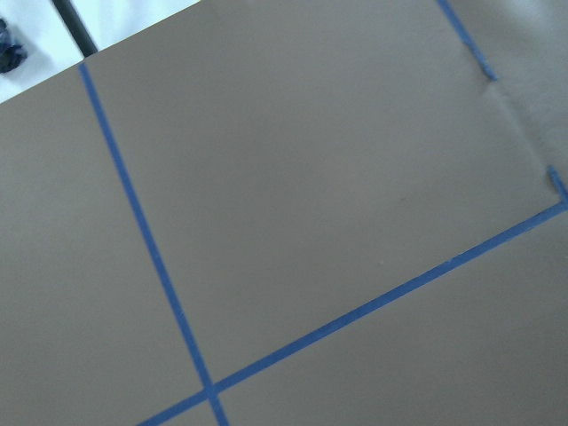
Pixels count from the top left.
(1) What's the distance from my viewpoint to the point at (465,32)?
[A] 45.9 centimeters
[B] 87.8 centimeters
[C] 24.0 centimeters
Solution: [A] 45.9 centimeters
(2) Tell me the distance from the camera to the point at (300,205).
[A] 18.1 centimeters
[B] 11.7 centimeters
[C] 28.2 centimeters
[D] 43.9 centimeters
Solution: [D] 43.9 centimeters
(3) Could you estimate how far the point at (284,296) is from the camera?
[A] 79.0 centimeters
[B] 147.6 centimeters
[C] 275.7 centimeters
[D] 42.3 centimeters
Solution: [D] 42.3 centimeters
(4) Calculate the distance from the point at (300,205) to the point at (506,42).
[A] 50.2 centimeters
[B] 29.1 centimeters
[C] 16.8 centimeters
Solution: [B] 29.1 centimeters
